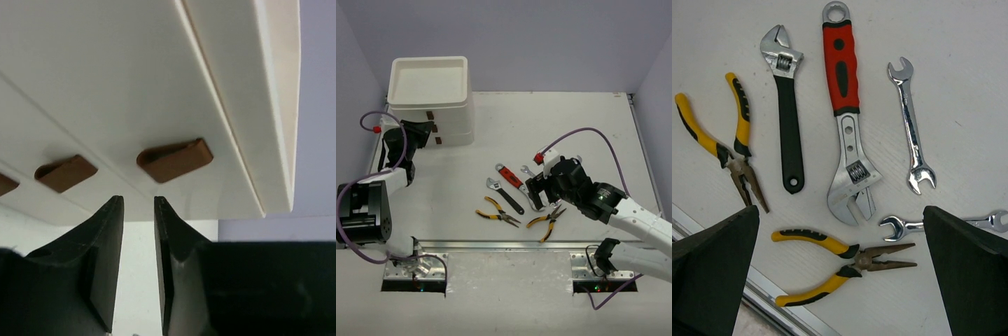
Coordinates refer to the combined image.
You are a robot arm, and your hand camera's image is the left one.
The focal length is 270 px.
[request] Which is farther from the spot the photo was taken from, the surface at [84, 299] or the dark red-brown handles at pixel [173, 160]?
[reply] dark red-brown handles at pixel [173, 160]
[request] Say how far the surface at [208, 172] is from the dark red-brown handles at pixel [173, 160]. [inches] Leave out the unit.
[reply] 1.2
[request] How much further away from here is the surface at [282, 38] than the surface at [175, 38]? [inches] Leave out the unit.
[reply] 6.2
[request] The surface at [106, 160] closer than the surface at [98, 51]? (yes/no)
[reply] No
[request] how far is it the surface at [98, 51] to the surface at [282, 38]
[inches] Leave out the unit.
[reply] 8.2
